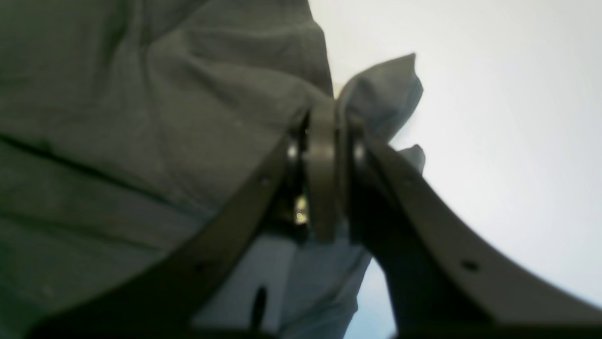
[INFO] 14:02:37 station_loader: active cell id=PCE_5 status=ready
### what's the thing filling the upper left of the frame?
It's a piece of dark grey-green fabric with folds in it.

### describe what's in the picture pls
A wrist-camera view of blurry dark gripper fingers reaching in from the bottom to a rumpled dark grey-green cloth, with a plain white surface on the right.

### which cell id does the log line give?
PCE_5

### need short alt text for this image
Close-up of dark gripper fingers over crumpled dark fabric on a white surface.

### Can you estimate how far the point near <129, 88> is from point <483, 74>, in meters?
0.220 meters

